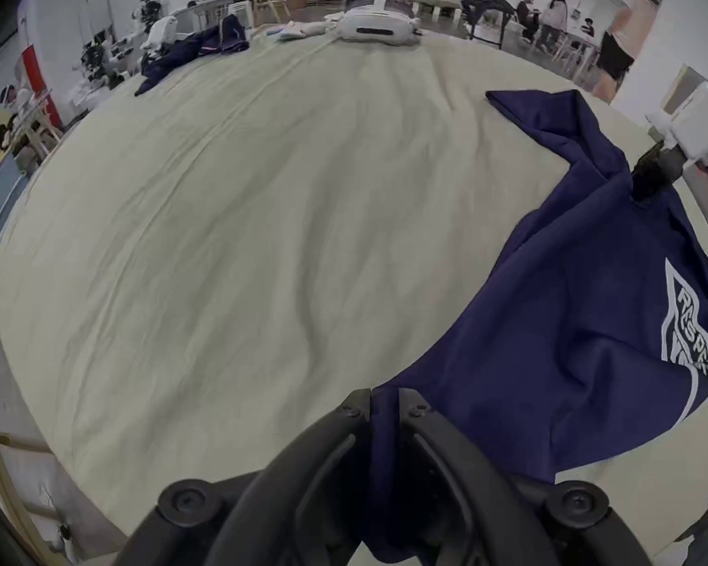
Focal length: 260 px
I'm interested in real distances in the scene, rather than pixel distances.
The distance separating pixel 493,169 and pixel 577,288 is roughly 13.2 centimeters.
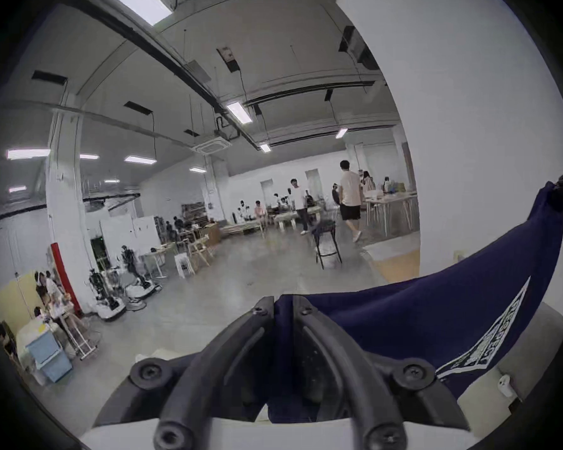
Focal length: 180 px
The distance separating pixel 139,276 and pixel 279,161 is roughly 610.5 centimeters.
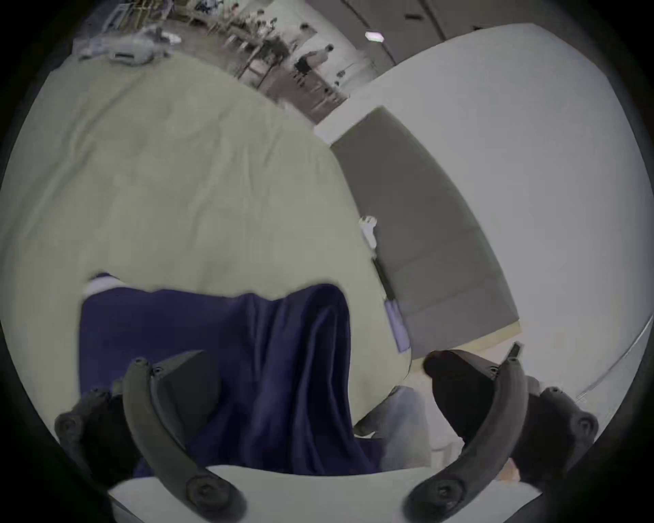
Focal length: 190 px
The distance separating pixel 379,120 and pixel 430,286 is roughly 81.2 centimeters.
